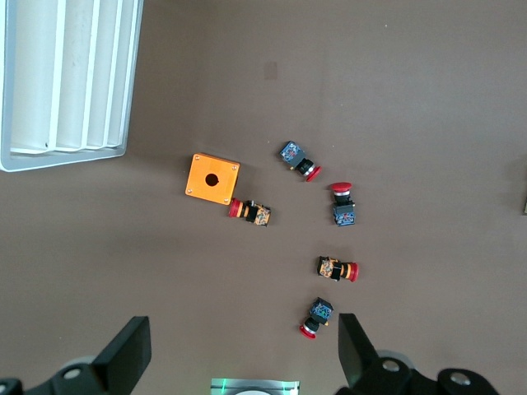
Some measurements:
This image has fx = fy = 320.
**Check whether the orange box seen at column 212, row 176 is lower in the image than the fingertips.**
No.

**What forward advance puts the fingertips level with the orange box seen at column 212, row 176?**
Looks like 391 millimeters.

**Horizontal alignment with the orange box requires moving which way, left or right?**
It's left for the orange box.

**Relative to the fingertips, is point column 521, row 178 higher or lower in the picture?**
Point column 521, row 178 is higher in the picture.

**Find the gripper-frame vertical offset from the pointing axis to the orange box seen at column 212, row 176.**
You'd move 70 millimeters up.

